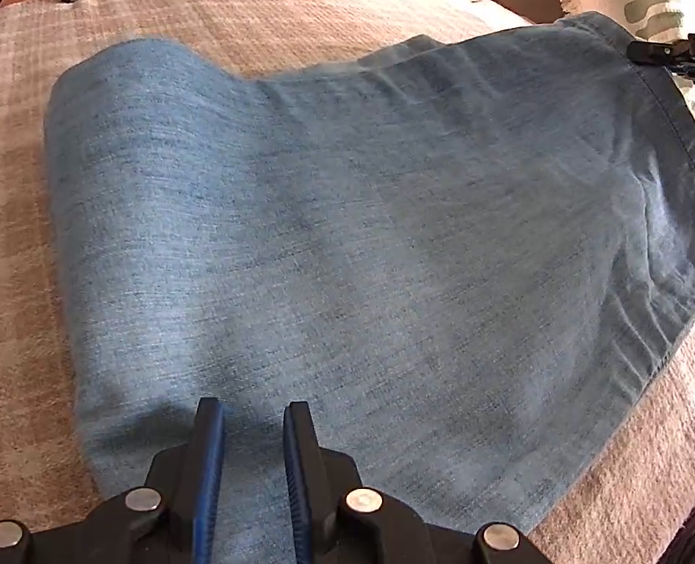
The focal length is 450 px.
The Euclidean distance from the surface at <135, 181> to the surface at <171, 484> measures eleven centimetres.
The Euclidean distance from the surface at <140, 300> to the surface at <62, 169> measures seven centimetres.
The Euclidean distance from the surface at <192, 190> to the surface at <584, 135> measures twenty-nine centimetres.
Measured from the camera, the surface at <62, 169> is fourteen centimetres away.
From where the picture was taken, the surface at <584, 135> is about thirty centimetres away.
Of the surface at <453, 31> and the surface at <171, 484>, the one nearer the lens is the surface at <171, 484>.
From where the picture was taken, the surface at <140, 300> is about thirteen centimetres away.
